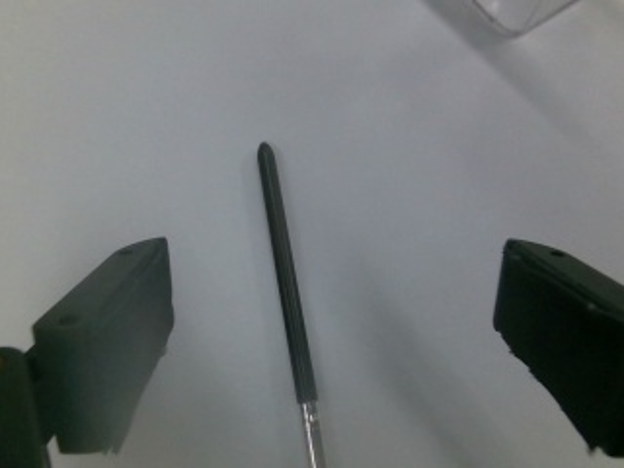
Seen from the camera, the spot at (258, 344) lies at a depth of 156 mm.
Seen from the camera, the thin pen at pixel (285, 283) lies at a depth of 159 mm.
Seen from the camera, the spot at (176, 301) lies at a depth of 161 mm.
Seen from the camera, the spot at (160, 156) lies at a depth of 179 mm.
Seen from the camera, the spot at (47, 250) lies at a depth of 168 mm.
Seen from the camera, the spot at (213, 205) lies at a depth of 172 mm.
